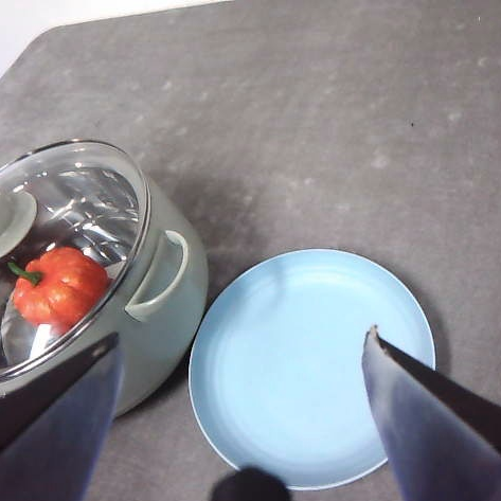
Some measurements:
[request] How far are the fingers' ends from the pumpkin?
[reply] Measured from the fingertips, the pumpkin is 0.314 m away.
